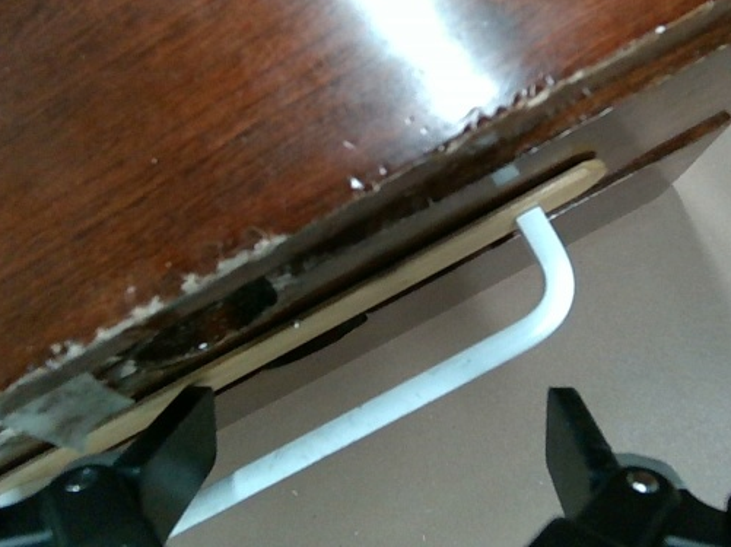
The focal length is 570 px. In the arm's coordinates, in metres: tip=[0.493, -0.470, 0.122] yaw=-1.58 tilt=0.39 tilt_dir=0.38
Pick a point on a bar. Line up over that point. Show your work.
Bar: pixel (343, 428)
Spot straight below the gripper: (380, 417)
Gap right in the picture ≈ -0.004 m
Gap up in the picture ≈ -0.001 m
Picture right, in the arm's axes = (cos(yaw), sin(yaw)) = (cos(-1.58), sin(-1.58)) = (-0.009, -1.000)
Picture up, in the arm's axes = (-sin(yaw), cos(yaw)) = (1.000, -0.009)
Move = gap right · picture right + gap up · picture up = -0.004 · (-0.009, -1.000) + (-0.001) · (1.000, -0.009) = (-0.001, 0.004) m
New position = tip + move = (0.493, -0.470) + (-0.001, 0.004) = (0.492, -0.466) m
Length of the move = √((-0.001)² + 0.004²) = 0.004 m
Lined up to begin with (within 0.02 m)? 0.004 < 0.02, so yes
